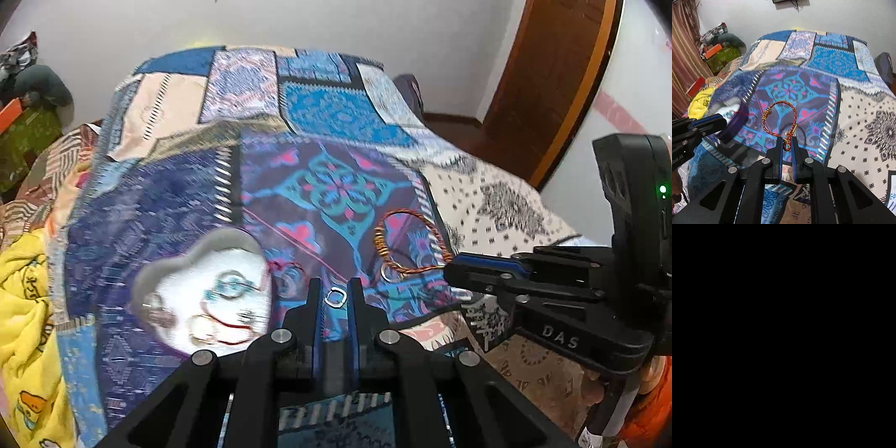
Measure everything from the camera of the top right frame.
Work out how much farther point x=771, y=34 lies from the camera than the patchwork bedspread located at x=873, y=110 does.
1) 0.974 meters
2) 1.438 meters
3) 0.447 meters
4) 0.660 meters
3
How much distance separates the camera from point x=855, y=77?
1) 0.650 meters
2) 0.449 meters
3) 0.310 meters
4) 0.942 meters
3
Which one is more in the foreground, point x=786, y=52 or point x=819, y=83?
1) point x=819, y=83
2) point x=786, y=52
1
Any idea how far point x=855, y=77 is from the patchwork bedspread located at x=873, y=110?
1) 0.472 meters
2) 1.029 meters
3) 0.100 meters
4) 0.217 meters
4
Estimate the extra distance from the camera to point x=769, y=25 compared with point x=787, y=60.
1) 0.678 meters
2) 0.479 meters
1
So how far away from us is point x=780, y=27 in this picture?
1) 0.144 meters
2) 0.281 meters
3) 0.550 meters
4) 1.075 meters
4
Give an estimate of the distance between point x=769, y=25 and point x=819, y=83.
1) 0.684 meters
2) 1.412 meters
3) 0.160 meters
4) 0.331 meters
2
